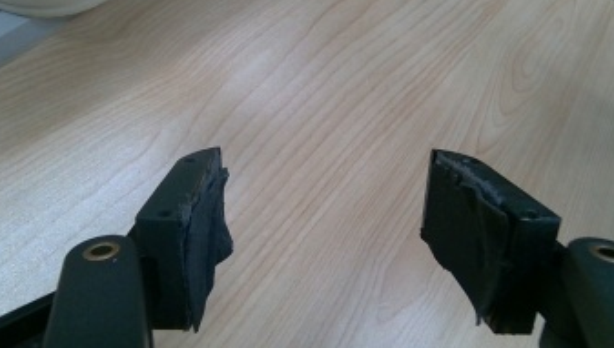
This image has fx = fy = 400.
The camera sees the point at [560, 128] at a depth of 0.30 metres.
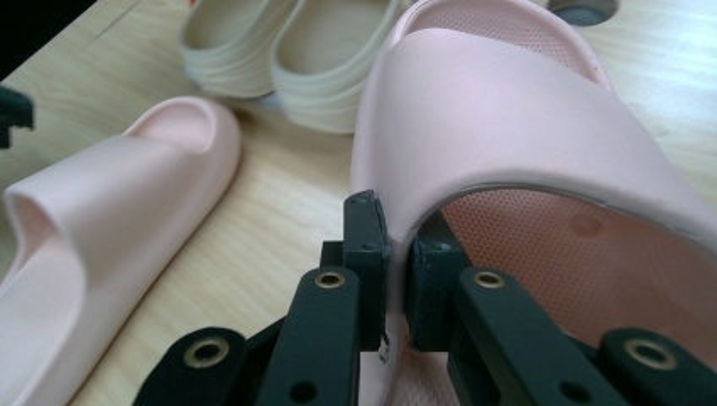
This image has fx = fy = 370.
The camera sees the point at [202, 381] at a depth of 0.05 metres.
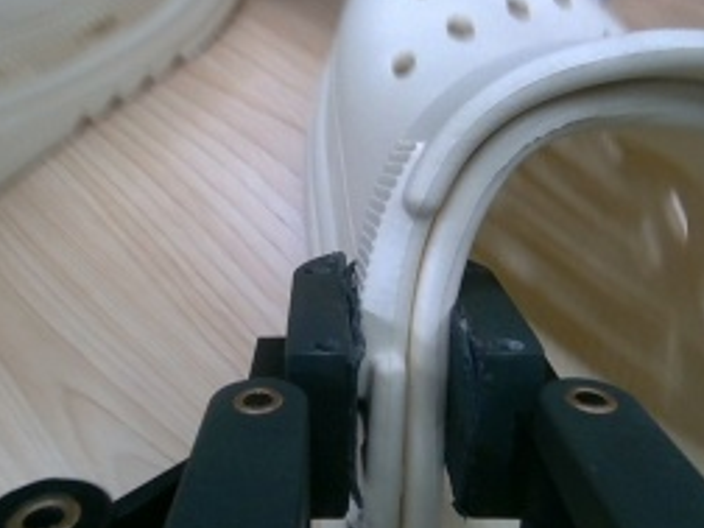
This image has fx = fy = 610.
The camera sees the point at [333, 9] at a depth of 0.26 metres.
